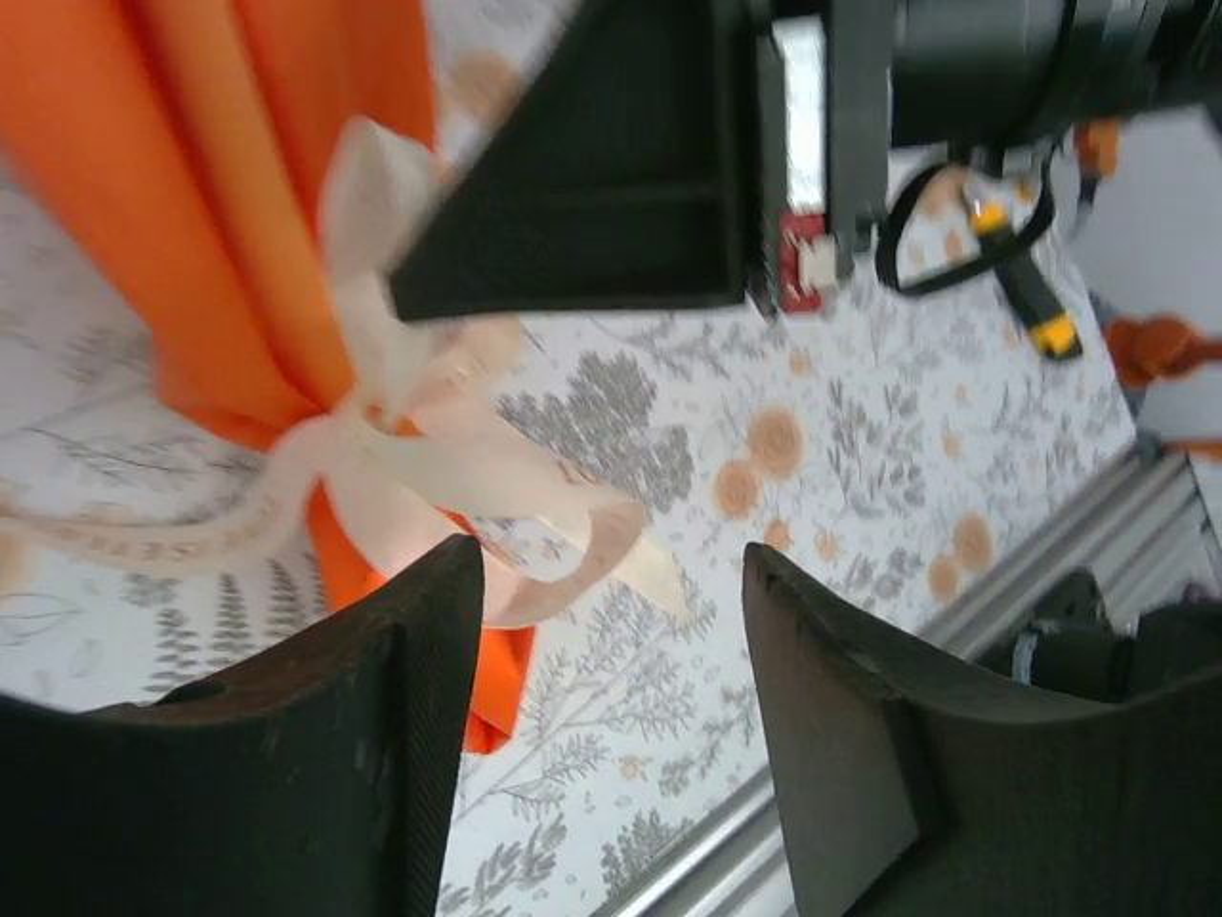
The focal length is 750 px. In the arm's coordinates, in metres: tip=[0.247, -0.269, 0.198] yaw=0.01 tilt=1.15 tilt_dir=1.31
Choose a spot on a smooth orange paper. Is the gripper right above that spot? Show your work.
Smooth orange paper: at (172, 125)
Where the gripper would land: (387, 586)
Error right in the picture ≈ -0.092 m
Error up in the picture ≈ 0.129 m
Picture right, in the arm's axes = (cos(yaw), sin(yaw)) = (cos(0.01), sin(0.01)) = (1.000, 0.010)
Picture up, in the arm's axes = (-sin(yaw), cos(yaw)) = (-0.010, 1.000)
Move = error right × picture right + error up × picture up = -0.092 × (1.000, 0.010) + 0.129 × (-0.010, 1.000) = (-0.093, 0.128) m
Goal = tip + move = (0.247, -0.269) + (-0.093, 0.128) = (0.154, -0.141) m
Length of the move = √((-0.093)² + 0.128²) = 0.158 m
Lined up (within 0.02 m)? 0.158 ≥ 0.02, so no
